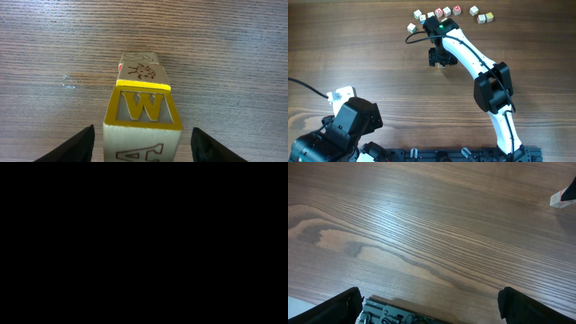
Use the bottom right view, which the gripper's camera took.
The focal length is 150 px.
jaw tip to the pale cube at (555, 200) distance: 17 inches
